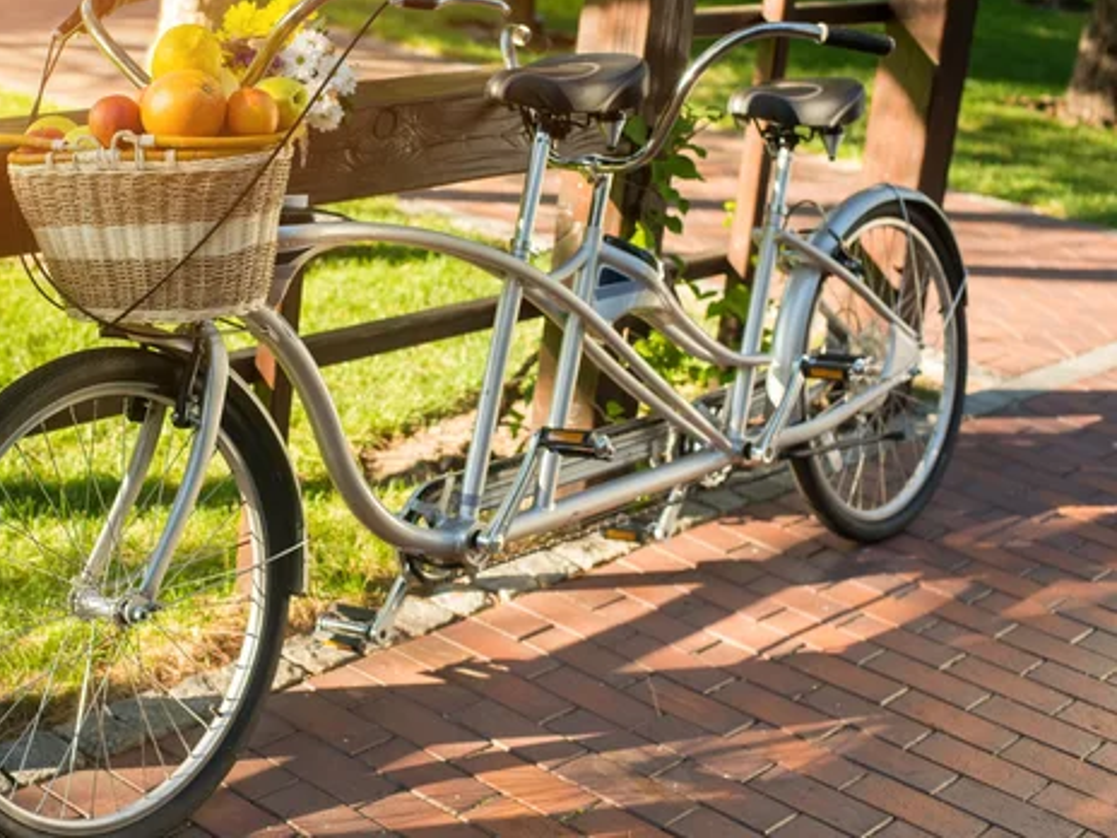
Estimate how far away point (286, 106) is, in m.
3.119
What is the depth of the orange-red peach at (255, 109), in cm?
298.0
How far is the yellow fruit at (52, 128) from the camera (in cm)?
294.9
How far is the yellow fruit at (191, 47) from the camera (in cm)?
301.2
